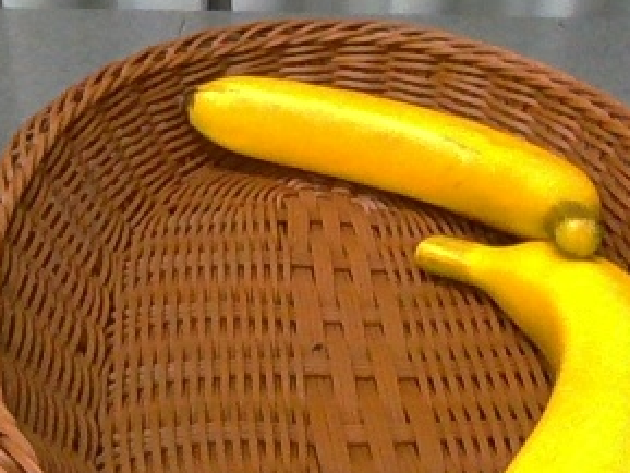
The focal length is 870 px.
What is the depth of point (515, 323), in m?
0.315
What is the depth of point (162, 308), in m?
0.336
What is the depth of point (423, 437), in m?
0.280
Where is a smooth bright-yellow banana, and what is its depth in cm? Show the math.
Location: (441, 160)
Edge pixels: (196, 87), (598, 211)
Size in pixels = √((598 − 196)² + (211 − 87)²) = 421 px
Physical size ≈ 18.2 cm
Depth = focal length × physical size ÷ size in pixels = 870 × 18.2 ÷ 421 = 37.6 cm
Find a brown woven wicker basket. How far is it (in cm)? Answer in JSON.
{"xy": [227, 417], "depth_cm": 28.8}
